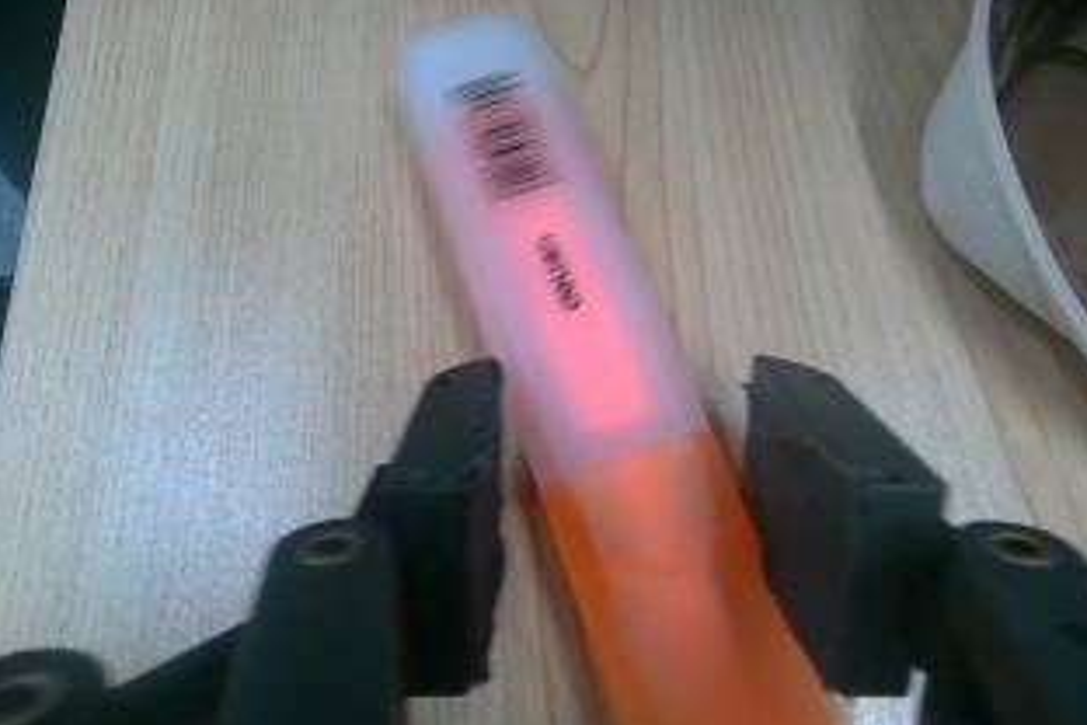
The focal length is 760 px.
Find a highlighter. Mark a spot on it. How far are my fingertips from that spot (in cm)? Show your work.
Where the fingertips would meet: pixel (619, 419), depth ~ 11.2 cm
Highlighter: pixel (715, 698), depth ~ 7.9 cm
Ahead = object depth - fingertip depth = 7.9 - 11.2 = -3.3 cm
Right of the fingertips ~ 0.8 cm
Down from the fingertips ~ 2.7 cm
Total distance = sqrt(ahead**2 + right**2 + down**2) = sqrt((-3.3)**2 + 0.8**2 + 2.7**2) = 4.3 cm
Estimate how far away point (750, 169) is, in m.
0.130
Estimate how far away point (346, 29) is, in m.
0.144
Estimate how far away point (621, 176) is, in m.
0.131
